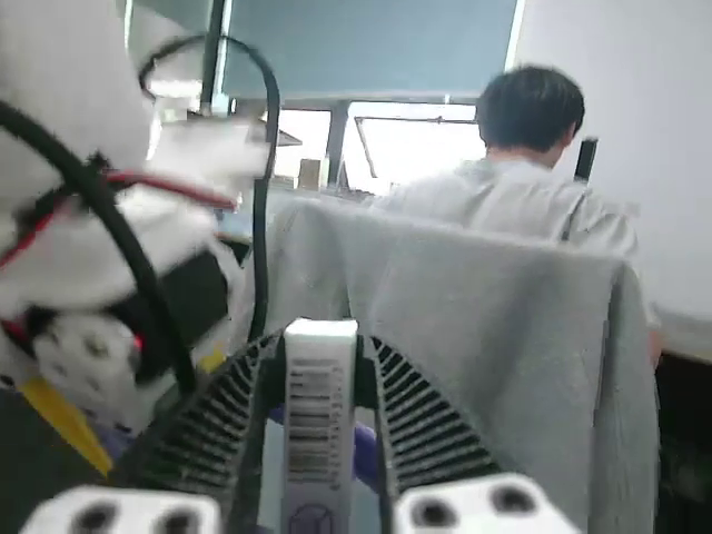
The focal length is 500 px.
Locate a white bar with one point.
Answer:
(318,417)

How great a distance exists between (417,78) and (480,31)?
0.298 m

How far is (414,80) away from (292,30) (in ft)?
2.417

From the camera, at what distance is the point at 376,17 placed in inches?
88.57

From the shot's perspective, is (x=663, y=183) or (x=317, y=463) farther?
(x=663, y=183)

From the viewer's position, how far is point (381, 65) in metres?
2.240

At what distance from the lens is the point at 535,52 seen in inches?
73.52

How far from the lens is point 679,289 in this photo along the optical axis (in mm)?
1537

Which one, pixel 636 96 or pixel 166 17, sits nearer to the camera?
pixel 636 96

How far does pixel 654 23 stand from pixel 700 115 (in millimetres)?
351

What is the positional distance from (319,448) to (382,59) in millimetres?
2307

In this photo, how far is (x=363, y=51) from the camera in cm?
228.3

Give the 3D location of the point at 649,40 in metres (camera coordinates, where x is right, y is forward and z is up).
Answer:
(0.978, 1.654, 0.712)

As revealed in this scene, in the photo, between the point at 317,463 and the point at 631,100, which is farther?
the point at 631,100

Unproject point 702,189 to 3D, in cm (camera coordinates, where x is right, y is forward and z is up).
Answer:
(106.2, 152.5, 20.7)

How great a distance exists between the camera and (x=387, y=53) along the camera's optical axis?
2.221 metres

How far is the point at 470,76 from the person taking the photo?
2035 mm

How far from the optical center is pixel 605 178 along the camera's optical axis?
5.543 feet
